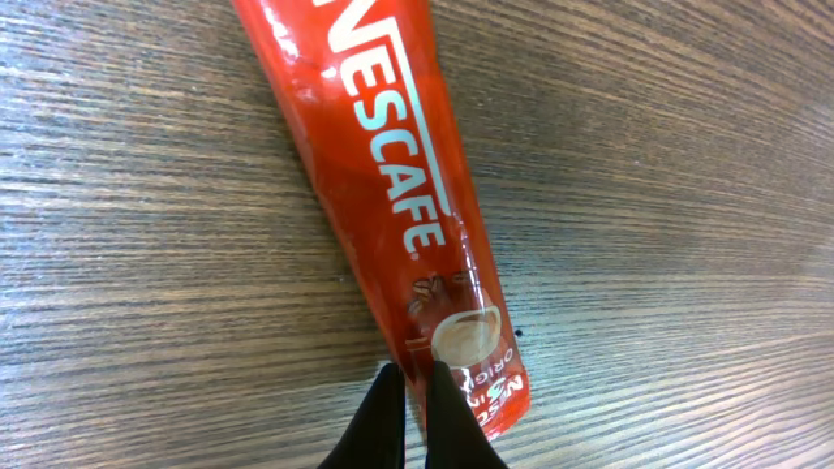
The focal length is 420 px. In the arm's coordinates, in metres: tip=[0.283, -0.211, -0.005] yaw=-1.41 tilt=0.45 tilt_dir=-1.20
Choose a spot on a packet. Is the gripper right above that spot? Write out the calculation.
Packet: at (345, 50)
Spot straight below the gripper: (398, 362)
Offset right in the image: about -0.013 m
Offset up in the image: about 0.069 m
Image right, in the arm's axes = (cos(yaw), sin(yaw)) = (cos(-1.41), sin(-1.41)) = (0.160, -0.987)
Image up, in the arm's axes = (-sin(yaw), cos(yaw)) = (0.987, 0.160)
Move = offset right * image right + offset up * image up = -0.013 * (0.160, -0.987) + 0.069 * (0.987, 0.160) = (0.066, 0.024) m
New position = tip + move = (0.283, -0.211) + (0.066, 0.024) = (0.349, -0.187) m
Length of the move = sqrt(0.066^2 + 0.024^2) = 0.070 m
Lined up (within 0.02 m)? 0.070 >= 0.02, so no
